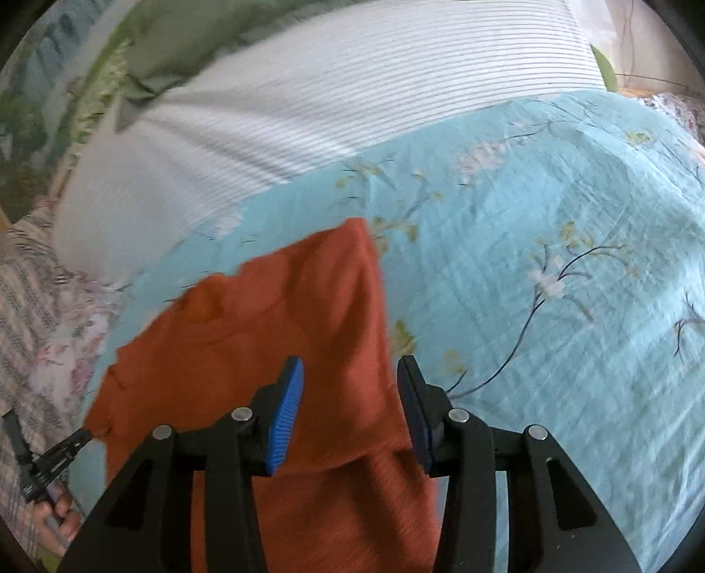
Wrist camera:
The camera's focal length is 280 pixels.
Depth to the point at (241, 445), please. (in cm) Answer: 6.3 cm.
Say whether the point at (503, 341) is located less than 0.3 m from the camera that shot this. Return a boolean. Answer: True
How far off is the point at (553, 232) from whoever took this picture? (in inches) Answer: 7.0 in.
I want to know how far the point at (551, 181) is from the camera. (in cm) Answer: 20.0 cm.
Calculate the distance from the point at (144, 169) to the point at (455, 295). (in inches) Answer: 21.2 in.
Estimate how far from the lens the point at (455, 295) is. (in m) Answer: 0.192 m.
